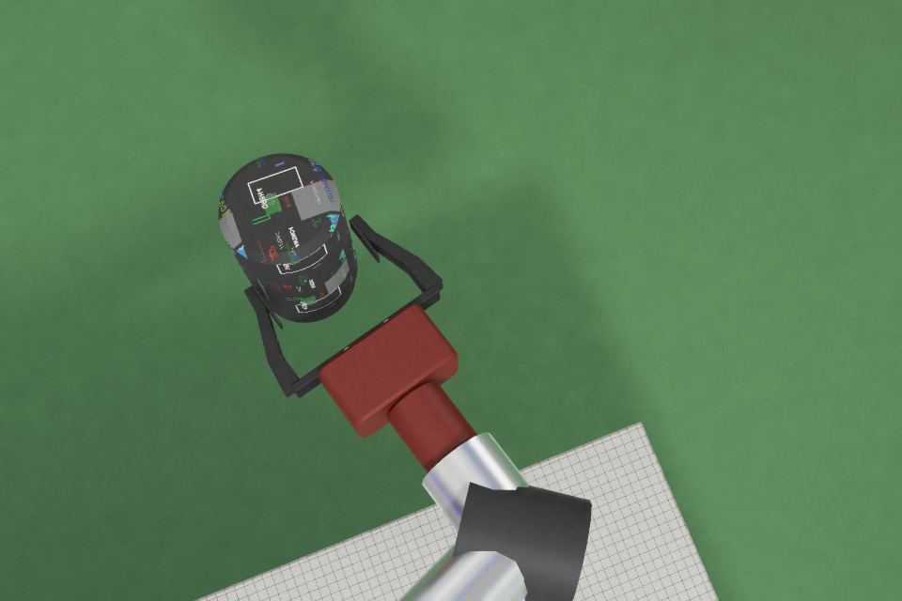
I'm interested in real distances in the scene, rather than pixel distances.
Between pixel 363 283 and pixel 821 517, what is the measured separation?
741 millimetres

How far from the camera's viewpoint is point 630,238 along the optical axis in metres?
1.659

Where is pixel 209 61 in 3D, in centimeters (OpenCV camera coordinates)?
(-37.8, -37.3, 172.4)

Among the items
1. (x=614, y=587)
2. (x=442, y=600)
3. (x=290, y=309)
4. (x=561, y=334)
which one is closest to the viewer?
(x=442, y=600)

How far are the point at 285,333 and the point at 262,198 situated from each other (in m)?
0.891

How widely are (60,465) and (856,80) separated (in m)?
1.330

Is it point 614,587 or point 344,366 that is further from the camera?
point 614,587

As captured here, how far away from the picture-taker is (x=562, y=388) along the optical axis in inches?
63.36

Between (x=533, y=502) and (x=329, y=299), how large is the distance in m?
0.226

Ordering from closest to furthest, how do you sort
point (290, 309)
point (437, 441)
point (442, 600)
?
point (442, 600), point (437, 441), point (290, 309)

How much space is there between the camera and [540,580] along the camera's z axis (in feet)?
2.301

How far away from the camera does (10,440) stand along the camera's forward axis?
1.595 meters

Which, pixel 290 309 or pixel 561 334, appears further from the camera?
pixel 561 334

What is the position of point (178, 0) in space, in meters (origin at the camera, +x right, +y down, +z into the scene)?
(-0.430, -0.475, 1.748)

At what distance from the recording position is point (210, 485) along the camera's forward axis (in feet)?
5.184

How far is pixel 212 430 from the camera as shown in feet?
5.241

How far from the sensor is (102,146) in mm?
1694

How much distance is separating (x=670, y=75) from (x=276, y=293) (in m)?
1.087

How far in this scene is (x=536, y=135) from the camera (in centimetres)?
169.5

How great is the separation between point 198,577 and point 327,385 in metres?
0.901

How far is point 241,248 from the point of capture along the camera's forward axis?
2.442ft

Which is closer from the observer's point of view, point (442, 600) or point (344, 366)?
point (442, 600)

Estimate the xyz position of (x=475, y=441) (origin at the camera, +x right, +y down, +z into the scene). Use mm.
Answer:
(17, 94, 736)
